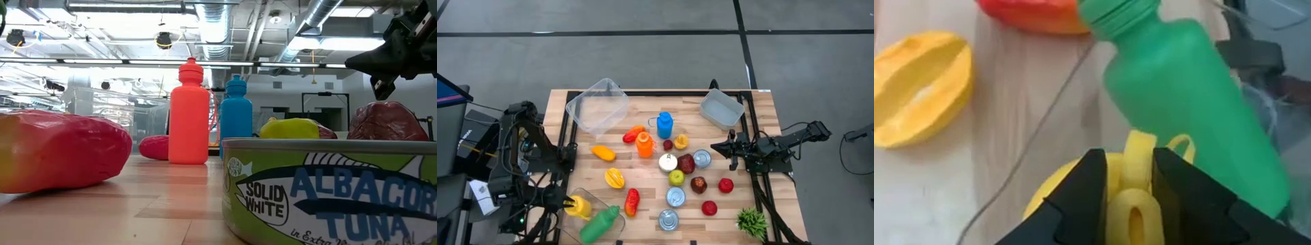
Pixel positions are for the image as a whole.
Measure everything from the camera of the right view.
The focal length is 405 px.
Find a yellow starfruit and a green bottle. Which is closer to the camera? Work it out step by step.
Yellow starfruit: pixel (911, 86), depth ≈ 29.4 cm
Green bottle: pixel (1191, 104), depth ≈ 23.6 cm
Compare the depths: 23.6 < 29.4
Answer: green bottle
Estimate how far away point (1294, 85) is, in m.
0.38
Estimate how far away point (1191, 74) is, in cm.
23.4
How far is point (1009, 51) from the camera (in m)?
0.36
